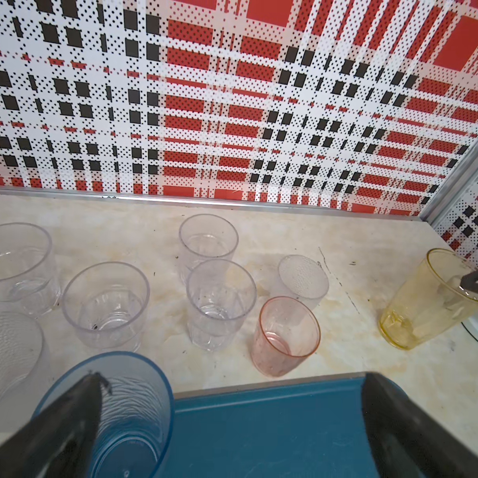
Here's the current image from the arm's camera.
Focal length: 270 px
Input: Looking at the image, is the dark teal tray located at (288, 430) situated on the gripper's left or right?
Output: right
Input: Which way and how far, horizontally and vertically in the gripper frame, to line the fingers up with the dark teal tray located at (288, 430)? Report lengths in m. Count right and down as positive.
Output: (0.066, 0.234)
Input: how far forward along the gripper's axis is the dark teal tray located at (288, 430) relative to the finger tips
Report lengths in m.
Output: 0.116
